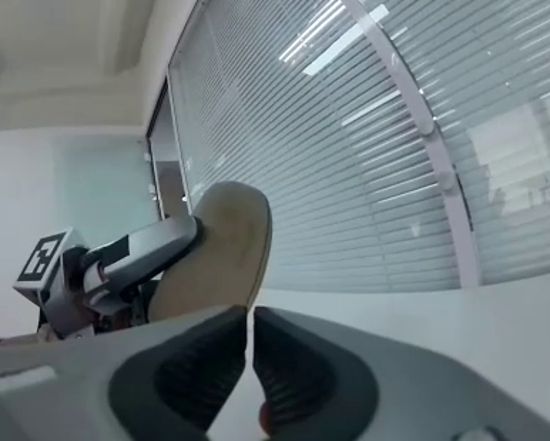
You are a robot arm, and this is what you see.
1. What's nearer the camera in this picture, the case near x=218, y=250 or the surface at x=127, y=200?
The case near x=218, y=250.
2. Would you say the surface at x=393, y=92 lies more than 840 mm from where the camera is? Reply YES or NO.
NO.
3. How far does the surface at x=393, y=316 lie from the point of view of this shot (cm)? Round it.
35 cm.
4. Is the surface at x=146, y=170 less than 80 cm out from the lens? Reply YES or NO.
NO.
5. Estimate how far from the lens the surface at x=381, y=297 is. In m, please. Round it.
0.41 m.
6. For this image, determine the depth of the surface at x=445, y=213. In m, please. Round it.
0.35 m.
